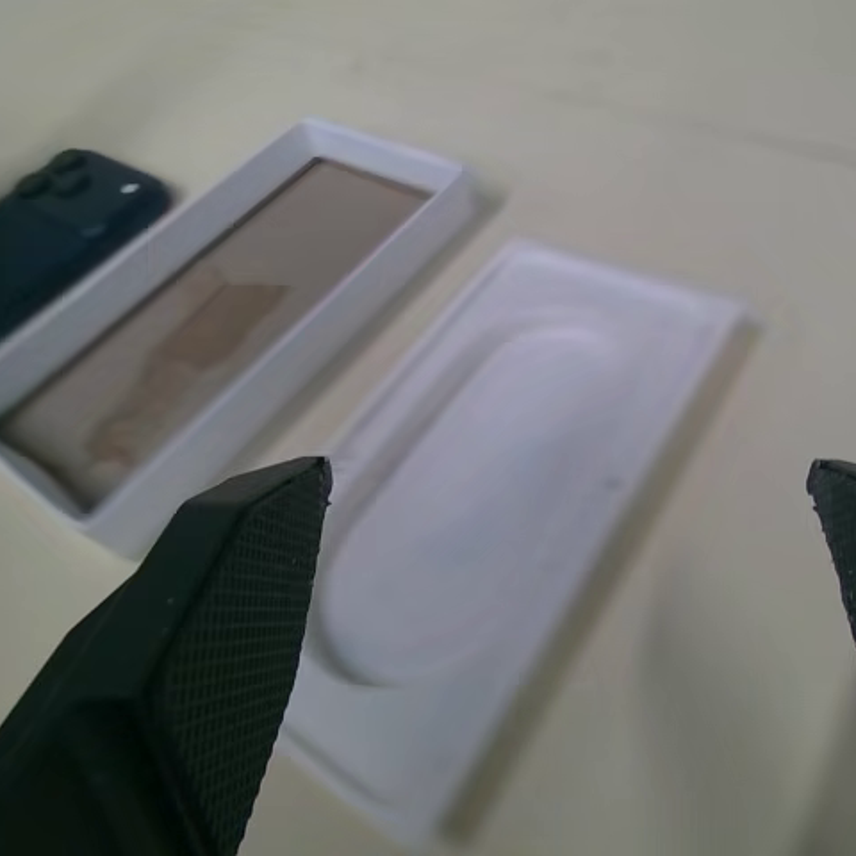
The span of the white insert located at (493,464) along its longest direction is 6.4 inches.
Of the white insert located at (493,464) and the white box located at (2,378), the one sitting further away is the white box.
